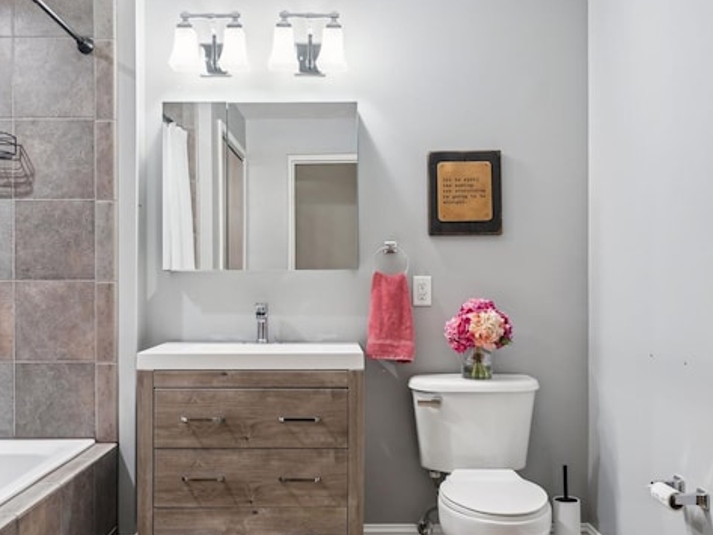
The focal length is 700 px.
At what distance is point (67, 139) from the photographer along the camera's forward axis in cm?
266

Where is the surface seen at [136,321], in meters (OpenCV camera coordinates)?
(-0.85, 0.21, 2.64)

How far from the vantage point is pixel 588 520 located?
2.81 metres

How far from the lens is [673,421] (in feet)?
6.93

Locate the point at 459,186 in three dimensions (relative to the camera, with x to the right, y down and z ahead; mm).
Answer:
(407, -324, 2816)

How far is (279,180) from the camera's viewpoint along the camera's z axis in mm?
2759

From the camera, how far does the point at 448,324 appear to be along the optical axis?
2.65 meters

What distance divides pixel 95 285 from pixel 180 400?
67 cm

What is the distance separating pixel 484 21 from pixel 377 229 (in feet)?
3.08

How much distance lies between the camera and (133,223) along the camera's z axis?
8.75 ft

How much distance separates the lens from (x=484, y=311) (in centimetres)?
260

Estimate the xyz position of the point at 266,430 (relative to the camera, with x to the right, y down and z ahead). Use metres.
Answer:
(-0.30, 0.54, 2.28)

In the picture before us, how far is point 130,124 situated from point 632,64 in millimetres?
1826

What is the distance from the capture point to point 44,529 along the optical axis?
1.95 m

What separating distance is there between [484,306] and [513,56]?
1.03m

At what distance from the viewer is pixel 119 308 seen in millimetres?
2639

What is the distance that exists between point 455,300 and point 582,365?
57 centimetres

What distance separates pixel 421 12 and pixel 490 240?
956 millimetres
